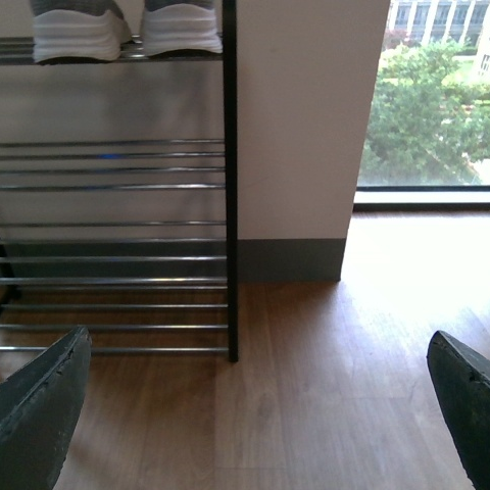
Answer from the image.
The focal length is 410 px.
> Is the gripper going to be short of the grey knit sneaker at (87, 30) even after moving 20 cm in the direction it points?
Yes.
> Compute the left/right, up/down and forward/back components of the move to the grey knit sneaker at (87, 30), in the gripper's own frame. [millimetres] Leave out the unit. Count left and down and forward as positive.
(+156, -58, +404)
